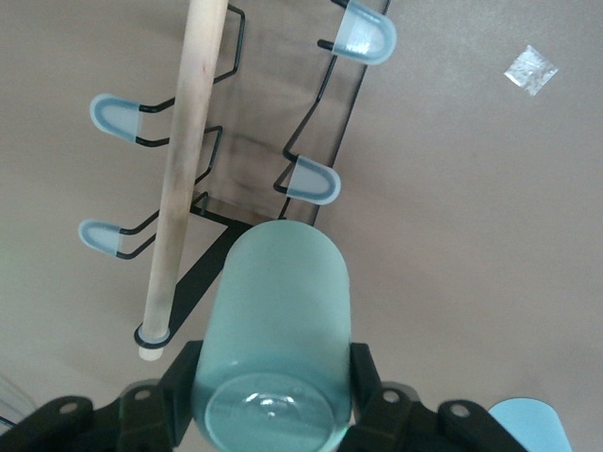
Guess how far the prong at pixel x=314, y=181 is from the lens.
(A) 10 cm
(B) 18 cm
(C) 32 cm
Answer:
(B)
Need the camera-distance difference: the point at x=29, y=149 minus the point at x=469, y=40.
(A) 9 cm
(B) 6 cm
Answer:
(A)
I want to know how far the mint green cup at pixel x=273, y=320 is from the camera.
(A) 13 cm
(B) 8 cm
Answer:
(A)
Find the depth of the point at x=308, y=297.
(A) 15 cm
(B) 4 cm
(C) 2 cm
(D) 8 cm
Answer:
(A)
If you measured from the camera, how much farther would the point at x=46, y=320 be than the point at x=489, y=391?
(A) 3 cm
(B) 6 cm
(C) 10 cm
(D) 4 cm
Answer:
(B)
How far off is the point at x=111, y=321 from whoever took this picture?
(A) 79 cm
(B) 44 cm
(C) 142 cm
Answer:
(B)
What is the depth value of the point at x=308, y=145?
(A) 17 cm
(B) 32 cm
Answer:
(B)
